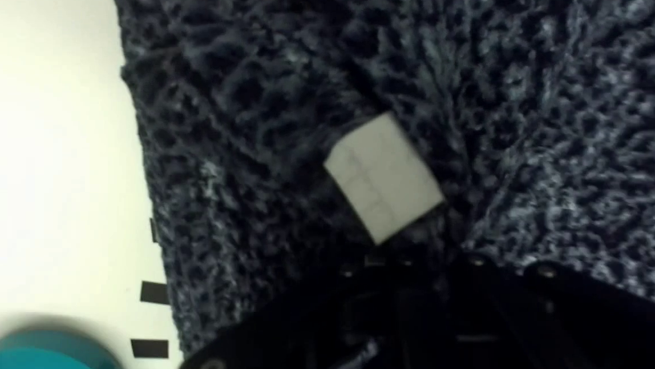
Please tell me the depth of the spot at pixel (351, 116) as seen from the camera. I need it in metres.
0.147 metres, roughly.
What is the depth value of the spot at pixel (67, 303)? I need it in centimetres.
30.2 centimetres or so.
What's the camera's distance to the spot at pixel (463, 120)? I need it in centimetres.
16.8 centimetres.
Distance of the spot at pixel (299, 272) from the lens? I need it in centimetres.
15.8 centimetres.
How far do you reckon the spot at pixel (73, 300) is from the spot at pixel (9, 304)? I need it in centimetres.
My estimate is 4.4 centimetres.
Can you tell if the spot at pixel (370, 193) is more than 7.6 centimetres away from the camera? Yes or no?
yes
